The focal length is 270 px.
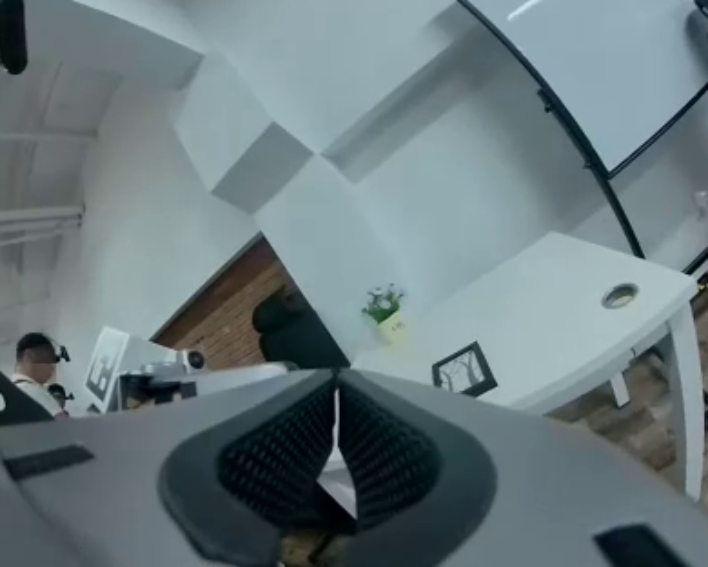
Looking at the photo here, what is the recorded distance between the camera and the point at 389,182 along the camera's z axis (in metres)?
1.07

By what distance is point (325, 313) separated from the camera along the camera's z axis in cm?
113.9

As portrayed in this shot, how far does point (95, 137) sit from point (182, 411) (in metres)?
2.78

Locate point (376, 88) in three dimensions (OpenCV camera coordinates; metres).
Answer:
(0.089, -0.699, 0.837)

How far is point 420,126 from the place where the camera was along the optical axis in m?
0.96

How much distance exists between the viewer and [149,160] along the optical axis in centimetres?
134.8

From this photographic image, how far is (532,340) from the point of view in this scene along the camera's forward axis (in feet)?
1.49

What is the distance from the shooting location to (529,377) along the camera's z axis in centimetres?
38.9

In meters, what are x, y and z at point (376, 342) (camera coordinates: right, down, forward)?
(0.084, 0.219, 1.020)

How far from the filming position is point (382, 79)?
821mm

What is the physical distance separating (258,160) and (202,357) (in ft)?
2.90

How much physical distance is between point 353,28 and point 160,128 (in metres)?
1.27

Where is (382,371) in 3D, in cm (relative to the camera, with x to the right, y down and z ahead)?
(7.8, 24.6, 76.1)

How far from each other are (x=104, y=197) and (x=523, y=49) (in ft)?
8.82

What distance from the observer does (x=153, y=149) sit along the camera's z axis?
1.32 metres

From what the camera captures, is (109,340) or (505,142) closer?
(109,340)

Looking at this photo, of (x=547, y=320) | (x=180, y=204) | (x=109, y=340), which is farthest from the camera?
(x=180, y=204)

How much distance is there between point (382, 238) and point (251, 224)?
2.091 ft

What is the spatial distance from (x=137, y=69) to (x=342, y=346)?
4.612ft

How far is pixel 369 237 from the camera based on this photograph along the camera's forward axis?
985 mm

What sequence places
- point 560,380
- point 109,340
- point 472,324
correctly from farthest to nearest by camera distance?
point 472,324
point 560,380
point 109,340

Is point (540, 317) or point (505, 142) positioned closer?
point (540, 317)

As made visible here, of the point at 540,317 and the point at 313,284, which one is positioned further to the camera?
the point at 313,284
